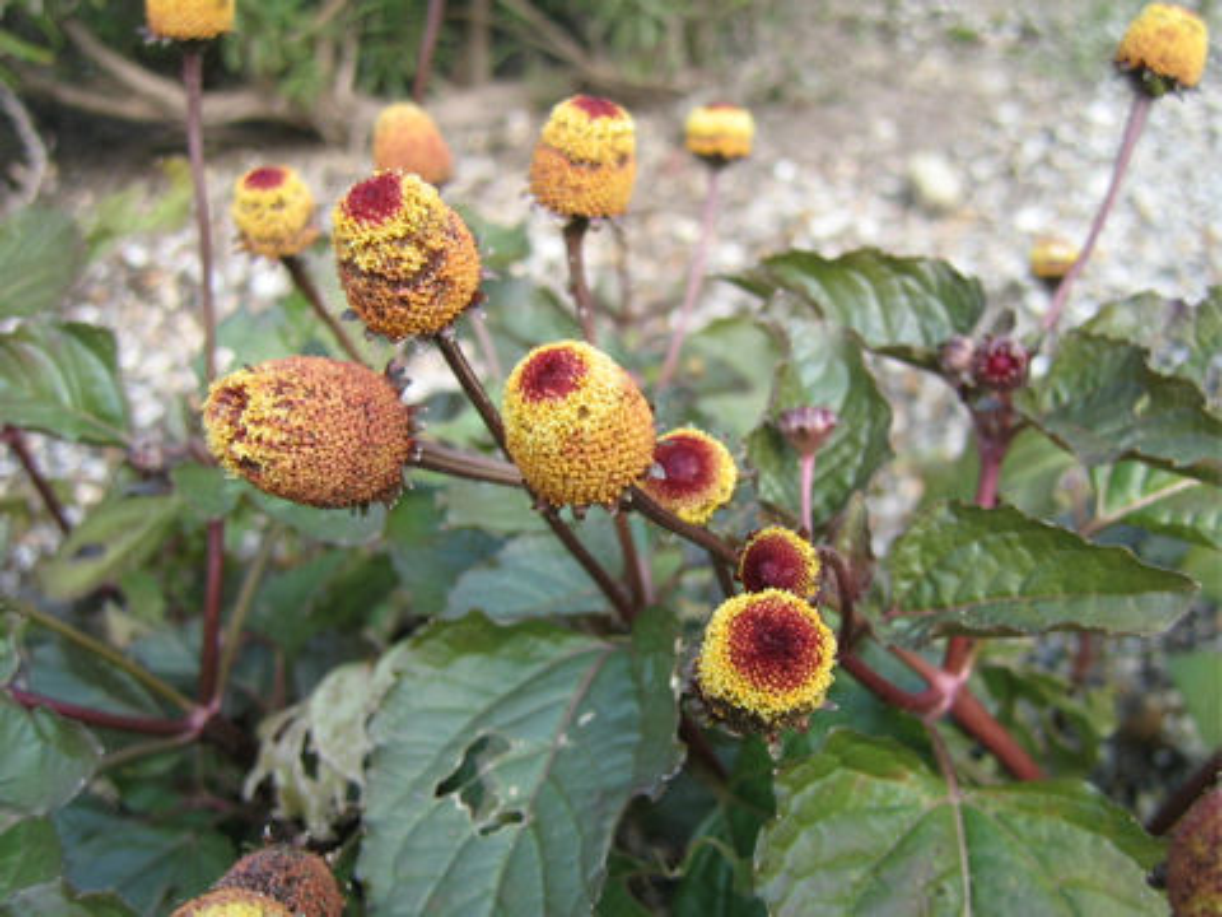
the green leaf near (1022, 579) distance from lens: 220 millimeters
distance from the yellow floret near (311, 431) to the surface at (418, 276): 21 millimeters
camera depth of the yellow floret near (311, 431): 183 millimeters
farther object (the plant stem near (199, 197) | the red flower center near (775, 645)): The plant stem
